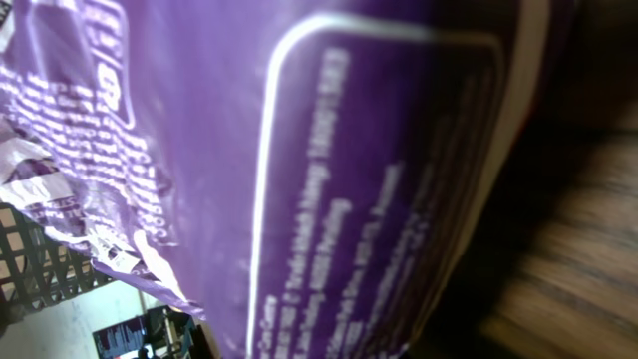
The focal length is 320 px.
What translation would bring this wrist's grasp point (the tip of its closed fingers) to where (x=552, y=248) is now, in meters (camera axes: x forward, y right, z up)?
(-0.045, 0.037, 0.024)

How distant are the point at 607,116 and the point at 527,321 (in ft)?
0.116

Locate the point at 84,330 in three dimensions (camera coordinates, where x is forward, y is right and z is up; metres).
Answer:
(3.375, -2.445, -1.609)

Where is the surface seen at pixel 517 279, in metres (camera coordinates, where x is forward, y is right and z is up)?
(0.055, 0.035, -0.017)

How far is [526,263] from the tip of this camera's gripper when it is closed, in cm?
5.8

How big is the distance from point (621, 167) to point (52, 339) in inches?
186.10

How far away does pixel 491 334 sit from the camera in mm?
61

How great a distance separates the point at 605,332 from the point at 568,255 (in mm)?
11

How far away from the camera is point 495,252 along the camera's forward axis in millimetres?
58

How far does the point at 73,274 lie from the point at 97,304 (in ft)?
12.189

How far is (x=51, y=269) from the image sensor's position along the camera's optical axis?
0.504 meters

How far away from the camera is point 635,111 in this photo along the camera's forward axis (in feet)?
0.128

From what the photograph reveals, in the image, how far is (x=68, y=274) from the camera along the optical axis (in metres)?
0.517

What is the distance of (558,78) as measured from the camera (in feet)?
0.148

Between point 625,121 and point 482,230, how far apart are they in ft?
0.088

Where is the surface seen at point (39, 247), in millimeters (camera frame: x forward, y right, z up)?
(486, -420, -106)

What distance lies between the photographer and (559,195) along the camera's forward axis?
0.047m

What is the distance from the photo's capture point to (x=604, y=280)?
44 mm

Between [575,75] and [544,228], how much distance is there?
23 millimetres

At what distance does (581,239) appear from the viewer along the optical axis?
0.046 m
